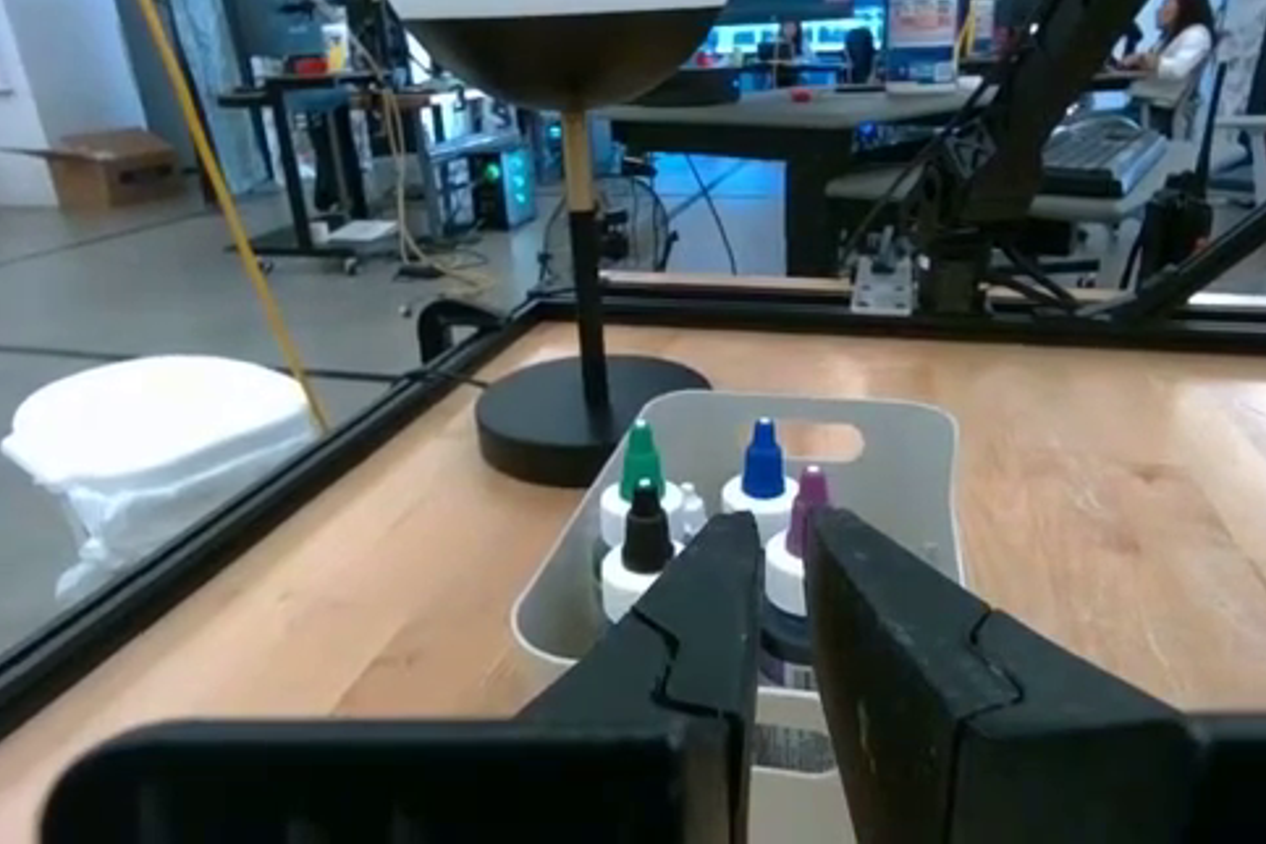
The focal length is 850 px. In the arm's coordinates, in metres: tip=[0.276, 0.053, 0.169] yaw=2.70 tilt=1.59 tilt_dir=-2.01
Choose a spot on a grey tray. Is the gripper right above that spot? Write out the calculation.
Grey tray: pixel (897, 439)
Going straight down, the gripper lands: below the image
Gap right in the image ≈ 0.078 m
Gap up in the image ≈ 0.256 m
Image right, in the arm's axes = (cos(yaw), sin(yaw)) = (cos(2.70), sin(2.70)) = (-0.904, 0.427)
Image up, in the arm's axes = (-sin(yaw), cos(yaw)) = (-0.427, -0.904)
Move = gap right * image right + gap up * image up = 0.078 * (-0.904, 0.427) + 0.256 * (-0.427, -0.904) = (-0.180, -0.198) m
Goal = tip + move = (0.276, 0.053) + (-0.180, -0.198) = (0.096, -0.145) m
Distance to move = sqrt((-0.180)^2 + (-0.198)^2) = 0.268 m
Lined up (within 0.02 m)? 0.268 >= 0.02, so no
